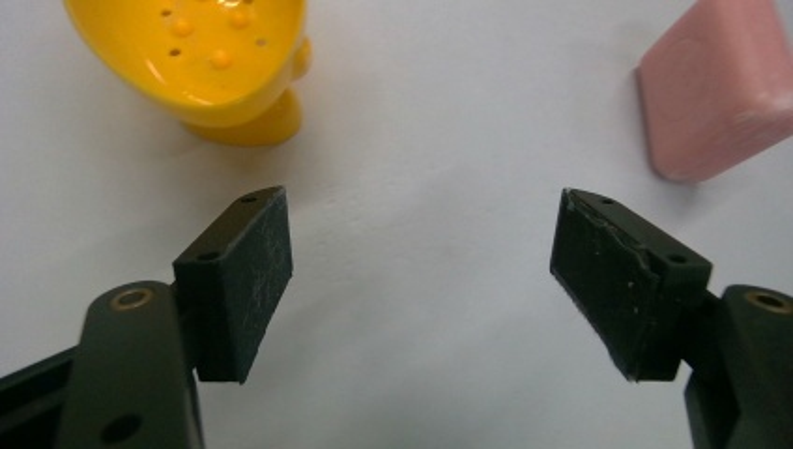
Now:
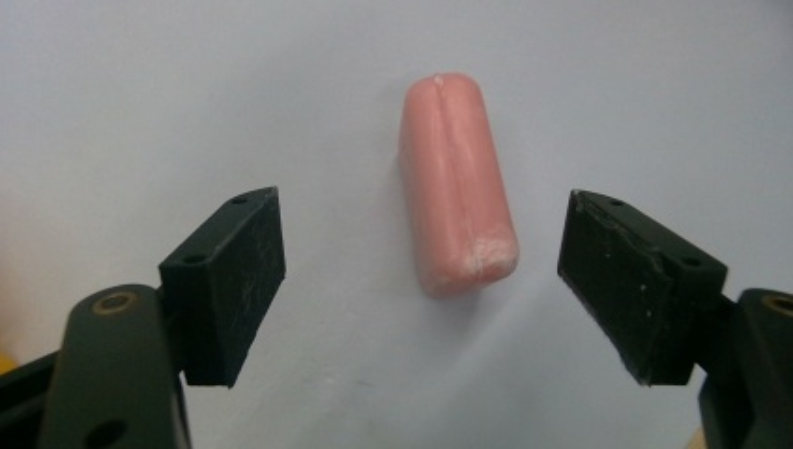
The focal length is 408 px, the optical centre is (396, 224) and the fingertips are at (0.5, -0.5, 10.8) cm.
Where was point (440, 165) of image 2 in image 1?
[746, 32]
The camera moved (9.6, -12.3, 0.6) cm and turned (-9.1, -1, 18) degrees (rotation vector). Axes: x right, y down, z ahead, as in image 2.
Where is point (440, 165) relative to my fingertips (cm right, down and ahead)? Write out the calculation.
Same point in image 1: (746, 32)
Lens distortion: small
Without the rotation = (746, 32) rotated by (9.1, 1, -18) degrees = (703, -176)
Shift in y = -176 − 165 = -341 px
Pixels from centre = -176 − 224 = -400 px
Depth = (focal length × move down − pixels from centre × move ahead) ÷ shift = (408 × (-12.3) − (-400) × 0.6) ÷ (-341) = (-5018.4 − (-240)) ÷ (-341) = -4778.4 ÷ (-341) = 14.0 cm
Right of the camera = (x − centre x) × depth ÷ focal length = (440 − 396) × 14.0 ÷ 408 = 1.5 cm
Down from the camera = (y − centre y) × depth ÷ focal length = (165 − 224) × 14.0 ÷ 408 = -2.0 cm
From the fingertips = (right, down, depth) − fingertips = (1.5, -2.0, 14.0) − (0.5, -0.5, 10.8) = (1.0, -1.5, 3.2) cm
Between the fingers? no
